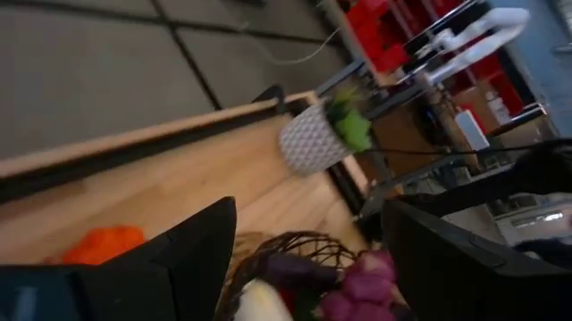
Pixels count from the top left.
Prompt: Give the depth of the point at (361, 85) relative to the camera. Measure in millimetres.
Response: 3325

Prompt: how far between the orange pepper at (103, 245) and the point at (274, 306)
Measure in millimetres.
Response: 169

Prompt: Taking 100 millimetres as the threshold, is the orange pepper at (103, 245) beyond it from the camera? Yes or no?
Response: Yes.

Prompt: From where the camera is, is the point at (274, 306) the more distant one compared to the point at (385, 172)? Yes or no?
Response: No.

Prompt: Is the point at (106, 144) at less than 190 millimetres from the camera? Yes or no?
Response: No.

Prompt: Estimate the distance from the camera to the point at (220, 144). Measure in millimetres.
Response: 497

Prompt: Where along the depth axis is the point at (210, 49), counting from the camera? Measure in millimetres.
Response: 2055

Prompt: Now find how far the point at (106, 144) is from the point at (361, 85). Measure in millimetres.
Response: 3288

